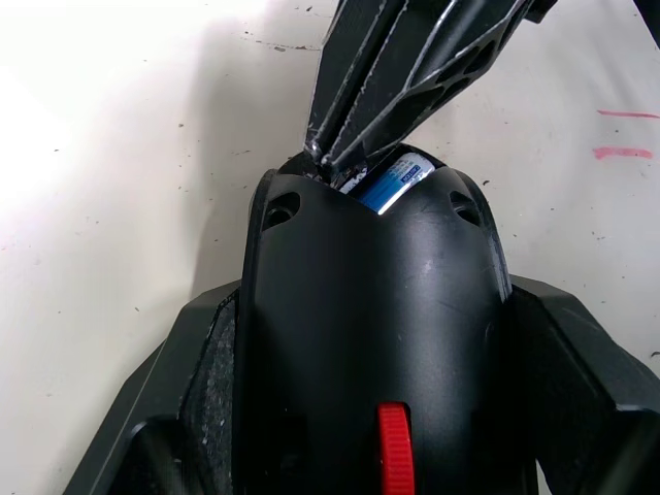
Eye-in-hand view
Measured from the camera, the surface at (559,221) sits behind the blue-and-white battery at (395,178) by 3.7 centimetres.
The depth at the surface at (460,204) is 9.3 centimetres.
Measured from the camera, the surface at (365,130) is 8.0 centimetres away.
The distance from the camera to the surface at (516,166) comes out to 13.4 centimetres.
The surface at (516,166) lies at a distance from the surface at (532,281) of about 5.8 centimetres.
